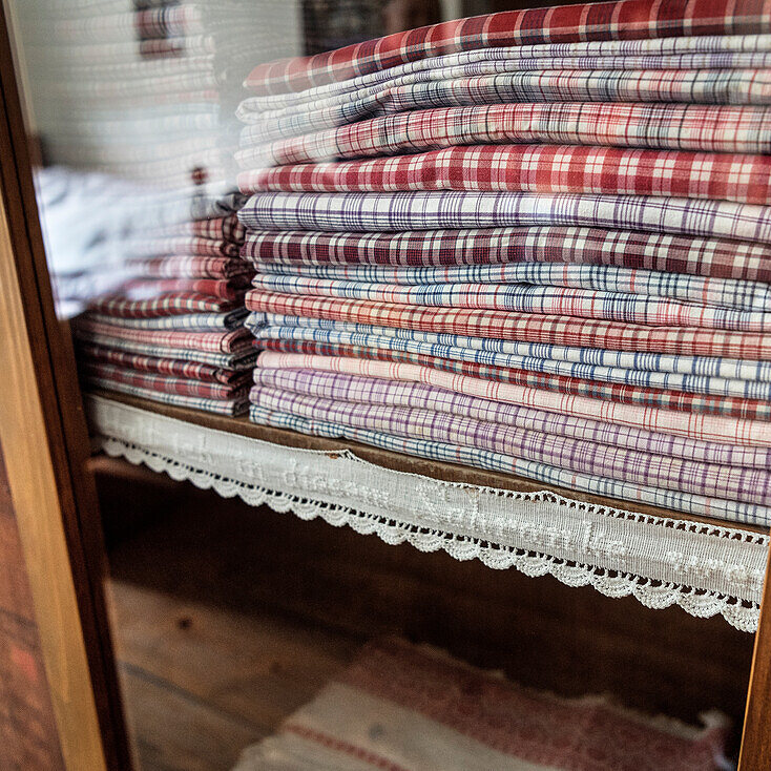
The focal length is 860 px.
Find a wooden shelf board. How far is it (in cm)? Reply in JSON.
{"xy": [400, 459], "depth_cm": 64.1}
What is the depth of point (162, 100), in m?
0.71
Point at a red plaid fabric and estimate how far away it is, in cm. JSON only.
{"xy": [557, 129], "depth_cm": 54.0}
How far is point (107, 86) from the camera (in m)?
0.72
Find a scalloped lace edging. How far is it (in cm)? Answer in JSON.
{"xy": [471, 547], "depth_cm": 61.3}
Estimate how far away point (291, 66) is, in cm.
63.7
